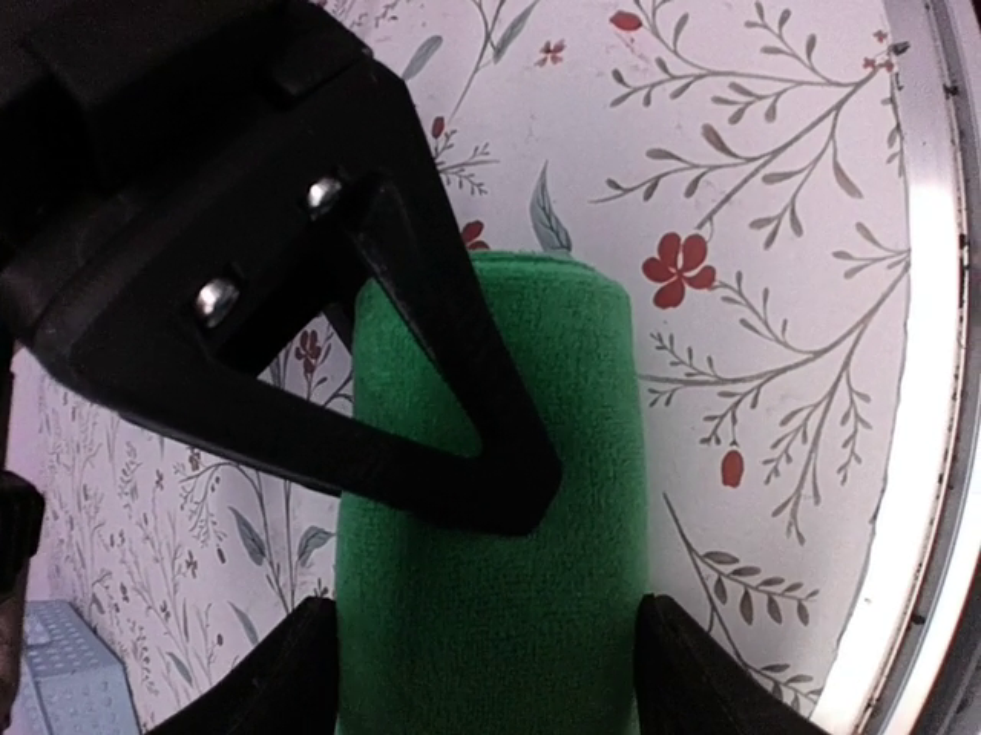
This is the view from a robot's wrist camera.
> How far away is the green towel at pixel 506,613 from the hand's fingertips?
1.1cm
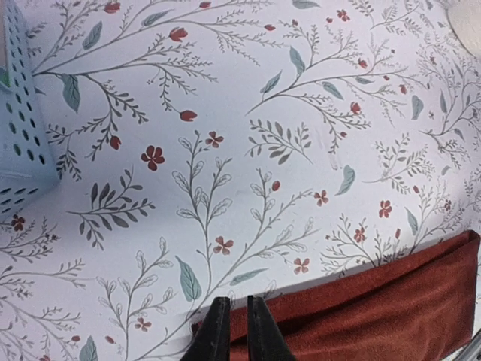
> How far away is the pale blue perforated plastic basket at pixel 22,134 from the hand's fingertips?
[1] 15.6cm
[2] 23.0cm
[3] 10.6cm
[1] 15.6cm
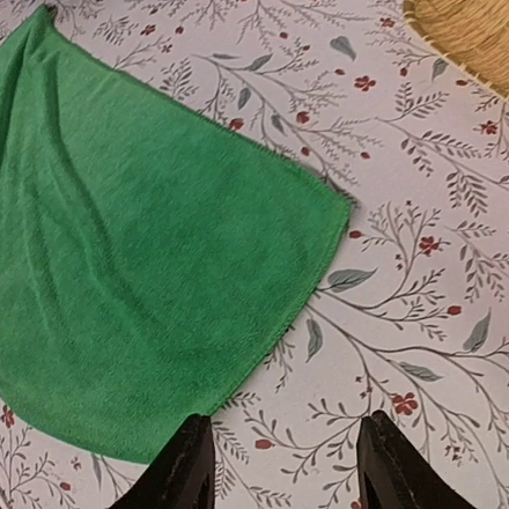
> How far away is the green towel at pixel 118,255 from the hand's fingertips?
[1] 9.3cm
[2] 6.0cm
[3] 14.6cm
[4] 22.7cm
[4] 22.7cm
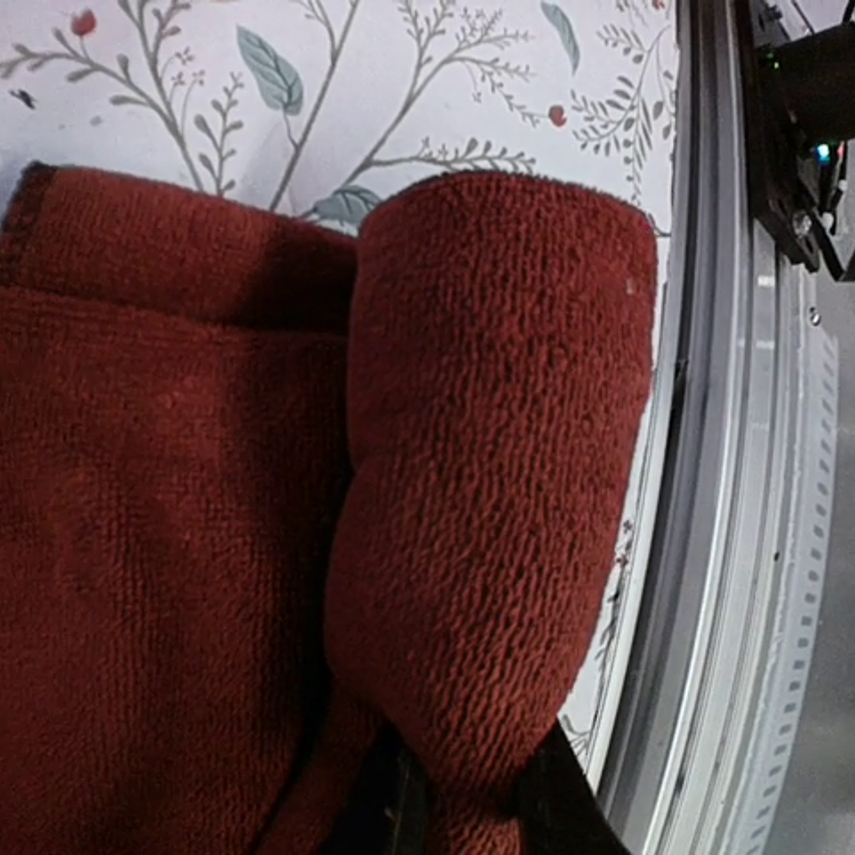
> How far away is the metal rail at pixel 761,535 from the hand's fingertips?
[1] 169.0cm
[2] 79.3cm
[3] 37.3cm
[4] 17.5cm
[4] 17.5cm
